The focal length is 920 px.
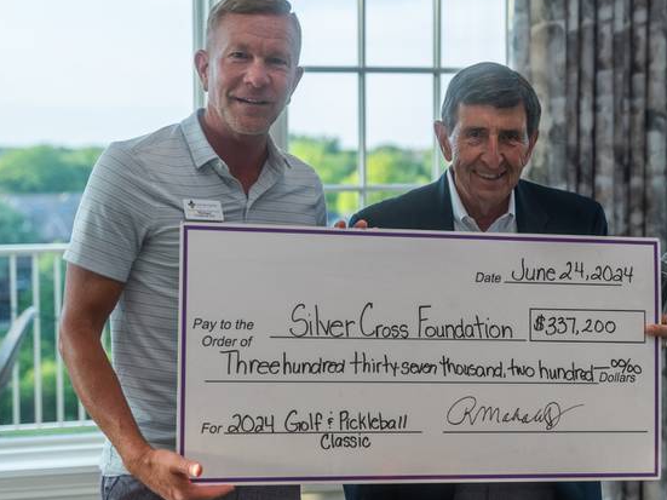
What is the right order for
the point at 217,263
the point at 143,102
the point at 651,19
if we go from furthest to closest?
the point at 143,102 → the point at 651,19 → the point at 217,263

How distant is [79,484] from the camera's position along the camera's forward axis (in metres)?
2.86

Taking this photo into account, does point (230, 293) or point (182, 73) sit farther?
point (182, 73)

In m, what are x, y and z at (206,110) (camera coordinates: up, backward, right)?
(0.24, -1.62, -0.22)

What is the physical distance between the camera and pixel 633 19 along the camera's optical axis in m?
2.89

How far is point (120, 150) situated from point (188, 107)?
1.65 meters

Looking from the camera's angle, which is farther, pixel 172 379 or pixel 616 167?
pixel 616 167

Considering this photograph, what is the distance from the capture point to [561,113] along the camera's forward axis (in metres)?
2.84

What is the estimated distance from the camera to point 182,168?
60.5 inches

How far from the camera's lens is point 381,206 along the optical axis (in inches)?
65.8

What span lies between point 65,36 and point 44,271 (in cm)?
138

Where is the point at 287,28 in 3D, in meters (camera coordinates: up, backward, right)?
(0.37, -1.56, -0.08)

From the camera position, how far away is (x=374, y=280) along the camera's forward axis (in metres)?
1.50

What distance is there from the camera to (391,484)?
160 centimetres

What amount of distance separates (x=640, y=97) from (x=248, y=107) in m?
1.79

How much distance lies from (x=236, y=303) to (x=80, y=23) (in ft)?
9.90

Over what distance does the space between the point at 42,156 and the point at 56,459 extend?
285 cm

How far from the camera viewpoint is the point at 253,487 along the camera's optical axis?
1584 millimetres

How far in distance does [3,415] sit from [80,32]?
233cm

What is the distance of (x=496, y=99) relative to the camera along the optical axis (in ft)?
5.16

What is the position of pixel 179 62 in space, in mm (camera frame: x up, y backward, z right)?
(624, -3111, -510)

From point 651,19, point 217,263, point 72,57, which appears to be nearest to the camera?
point 217,263

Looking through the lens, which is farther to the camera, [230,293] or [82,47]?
[82,47]
